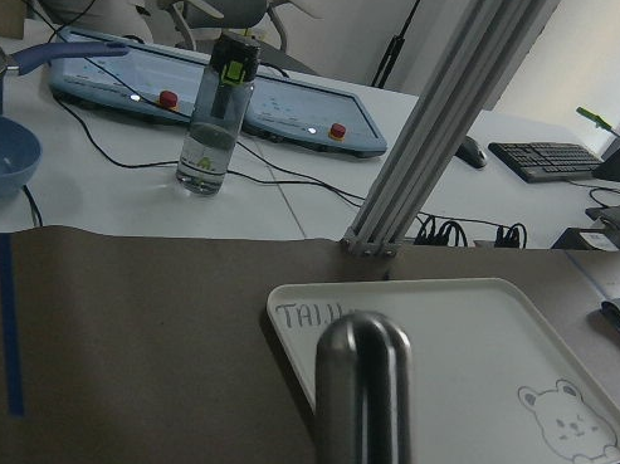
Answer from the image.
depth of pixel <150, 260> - 52.0 centimeters
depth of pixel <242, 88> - 69.4 centimeters
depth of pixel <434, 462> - 48.0 centimeters
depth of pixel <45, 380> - 40.9 centimeters
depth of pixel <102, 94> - 81.7 centimeters
